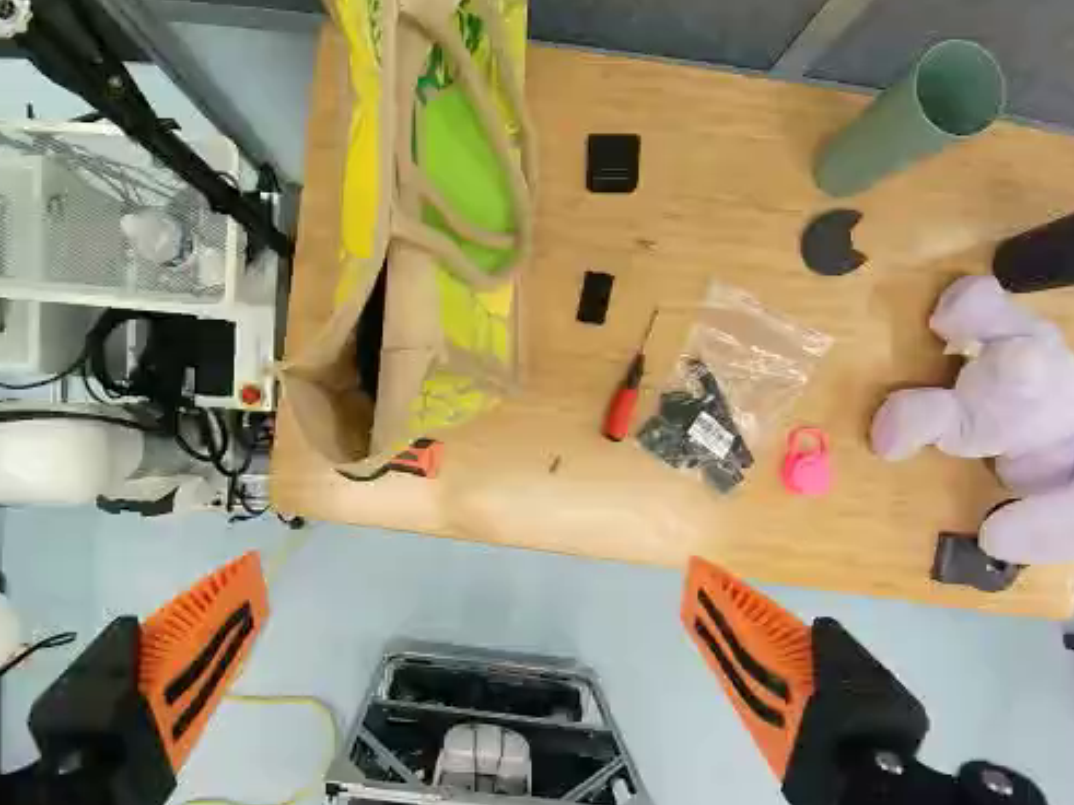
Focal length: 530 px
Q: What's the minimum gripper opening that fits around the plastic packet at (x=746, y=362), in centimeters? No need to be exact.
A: I'd say 15 centimeters.
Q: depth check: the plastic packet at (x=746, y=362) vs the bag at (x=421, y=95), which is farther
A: The plastic packet is more distant.
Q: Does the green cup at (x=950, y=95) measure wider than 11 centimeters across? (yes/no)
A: No.
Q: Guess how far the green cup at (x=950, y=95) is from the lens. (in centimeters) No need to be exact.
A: 49 centimeters from the camera.
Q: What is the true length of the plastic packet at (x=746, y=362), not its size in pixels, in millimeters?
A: Around 214 millimeters, longest side.
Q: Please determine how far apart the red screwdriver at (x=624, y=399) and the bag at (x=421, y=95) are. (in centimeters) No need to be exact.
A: approx 37 centimeters
